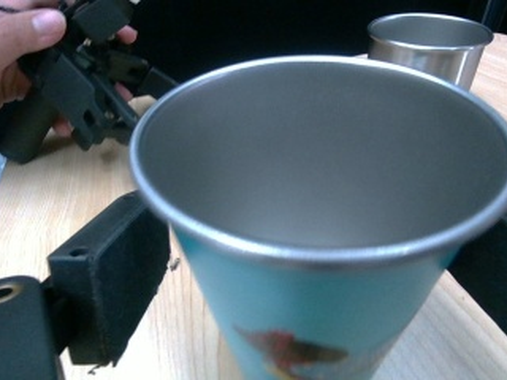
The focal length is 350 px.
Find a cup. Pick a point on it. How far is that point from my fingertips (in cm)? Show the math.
Where the fingertips would meet: at (299, 209), depth ≈ 11.2 cm
Cup: at (449, 35), depth ≈ 24.9 cm
Forward = object depth − fingertip depth = 24.9 − 11.2 = 13.7 cm
Right of the fingertips ≈ 12.0 cm
Down from the fingertips ≈ -11.9 cm
Distance = √(forward² + right² + down²) = √(13.7² + 12.0² + (-11.9)²) = 21.8 cm
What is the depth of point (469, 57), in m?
0.20
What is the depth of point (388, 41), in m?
0.21
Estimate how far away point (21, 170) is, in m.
0.27
